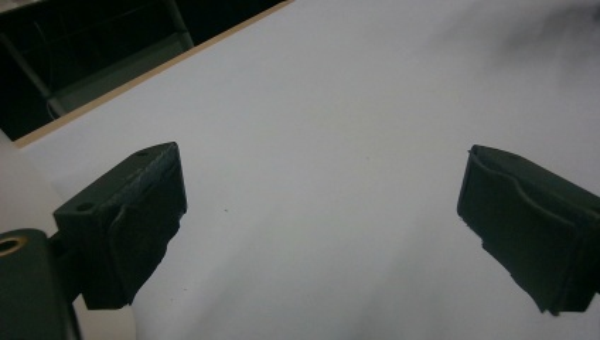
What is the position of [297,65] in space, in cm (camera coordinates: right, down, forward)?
(-0.2, -11.9, 35.1)

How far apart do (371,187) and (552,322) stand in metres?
0.10

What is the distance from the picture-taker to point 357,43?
1.215 ft

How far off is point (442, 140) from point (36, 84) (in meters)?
1.67

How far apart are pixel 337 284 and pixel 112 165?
22.8 cm

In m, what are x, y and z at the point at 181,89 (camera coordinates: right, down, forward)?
(-0.142, -0.096, 0.368)

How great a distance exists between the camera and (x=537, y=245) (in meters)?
0.07

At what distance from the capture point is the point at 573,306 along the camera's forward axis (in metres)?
0.06

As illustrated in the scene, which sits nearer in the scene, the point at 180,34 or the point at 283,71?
the point at 283,71

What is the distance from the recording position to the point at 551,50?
271mm

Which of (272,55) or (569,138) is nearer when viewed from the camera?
(569,138)

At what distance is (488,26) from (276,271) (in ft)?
1.16

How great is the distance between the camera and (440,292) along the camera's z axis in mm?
133

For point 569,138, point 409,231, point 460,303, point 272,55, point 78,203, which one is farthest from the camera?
point 272,55

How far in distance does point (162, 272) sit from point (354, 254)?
0.350 feet

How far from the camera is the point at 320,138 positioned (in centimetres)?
23.7

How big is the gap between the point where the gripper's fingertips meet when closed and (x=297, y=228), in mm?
78

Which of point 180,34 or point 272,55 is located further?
point 180,34

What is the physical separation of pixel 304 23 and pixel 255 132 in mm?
287

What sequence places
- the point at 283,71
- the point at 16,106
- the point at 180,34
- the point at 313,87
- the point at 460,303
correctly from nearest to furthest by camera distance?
the point at 460,303, the point at 313,87, the point at 283,71, the point at 16,106, the point at 180,34

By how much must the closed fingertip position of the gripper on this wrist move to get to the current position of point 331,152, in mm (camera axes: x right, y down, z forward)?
(18, -8, 114)

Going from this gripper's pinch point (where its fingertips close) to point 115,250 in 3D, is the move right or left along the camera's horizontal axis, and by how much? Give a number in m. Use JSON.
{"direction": "left", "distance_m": 0.044}

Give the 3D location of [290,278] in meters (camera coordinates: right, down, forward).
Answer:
(-0.004, 0.054, 0.153)

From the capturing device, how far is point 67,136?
13.17 inches

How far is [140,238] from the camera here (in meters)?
0.07

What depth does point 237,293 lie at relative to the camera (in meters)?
0.15

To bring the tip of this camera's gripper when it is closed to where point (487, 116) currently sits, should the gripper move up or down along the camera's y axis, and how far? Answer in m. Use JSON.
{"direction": "up", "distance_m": 0.033}
